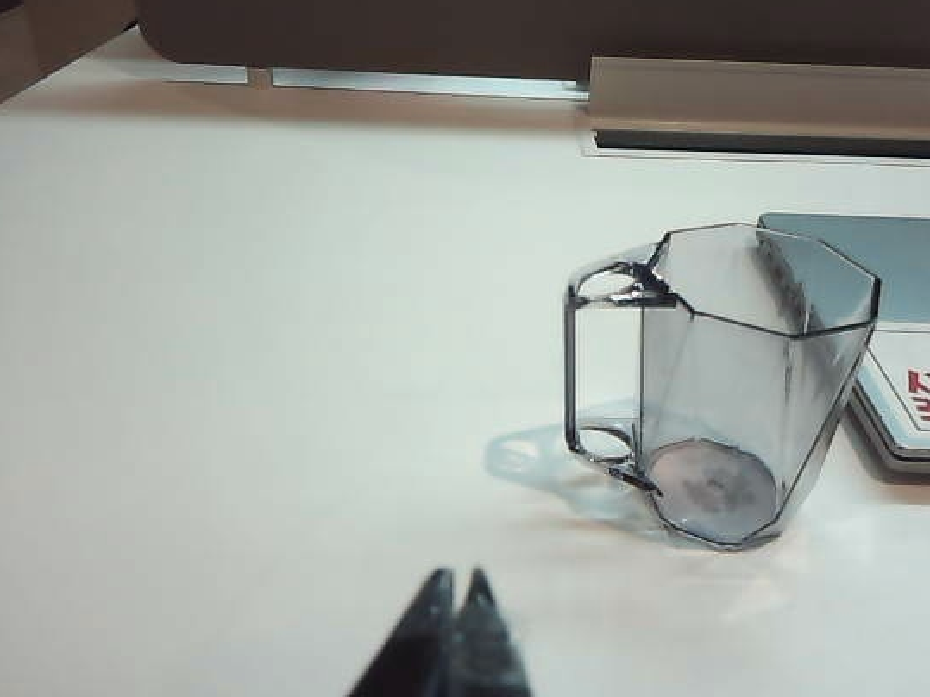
Q: 20 cm forward along the gripper axis — would that still leave it short of the cup near 737,376? Yes or no?
A: No
Q: Where is the cup near 737,376 left-right relative to the gripper fingers, and how far?
A: Lining my fingers up with the cup near 737,376 takes a sideways move of 7.4 cm right.
